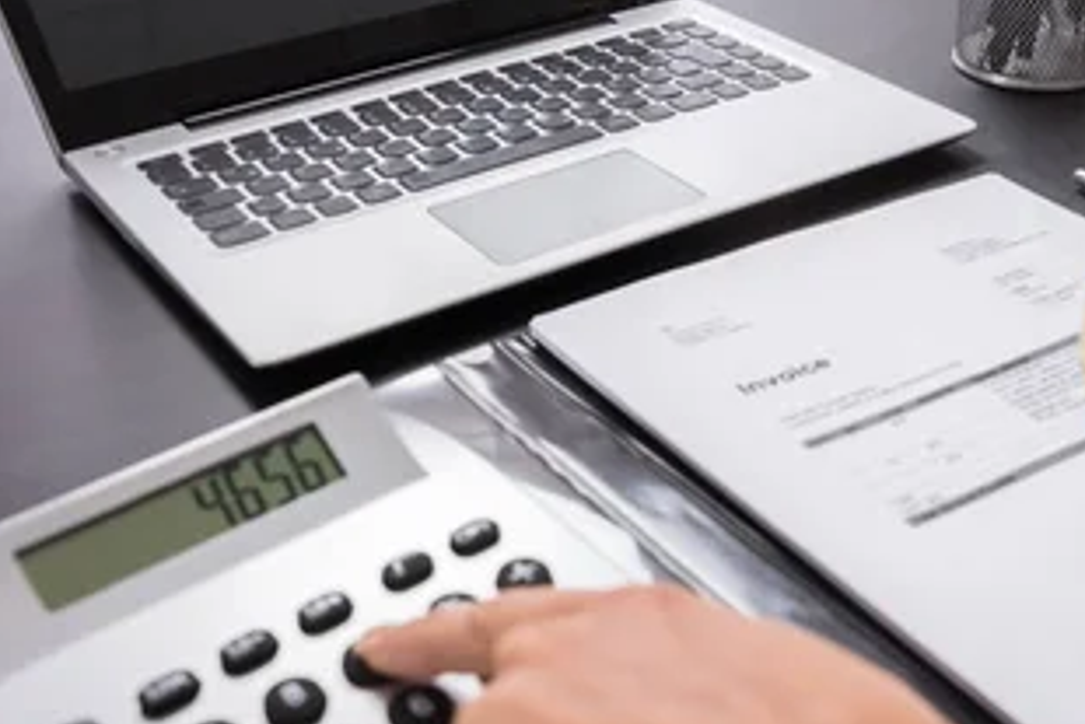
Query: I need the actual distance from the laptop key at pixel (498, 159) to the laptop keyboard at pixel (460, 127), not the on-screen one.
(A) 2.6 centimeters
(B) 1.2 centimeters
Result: A
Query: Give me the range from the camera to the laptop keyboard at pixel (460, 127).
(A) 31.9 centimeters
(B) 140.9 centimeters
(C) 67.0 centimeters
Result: C
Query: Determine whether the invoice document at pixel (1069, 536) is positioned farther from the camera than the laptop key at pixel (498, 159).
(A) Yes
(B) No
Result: B
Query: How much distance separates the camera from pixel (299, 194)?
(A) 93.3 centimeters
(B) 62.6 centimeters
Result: B
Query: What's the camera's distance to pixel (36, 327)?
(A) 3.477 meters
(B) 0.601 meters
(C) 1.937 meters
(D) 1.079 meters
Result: B
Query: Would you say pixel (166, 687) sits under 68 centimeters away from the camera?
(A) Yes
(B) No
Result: A
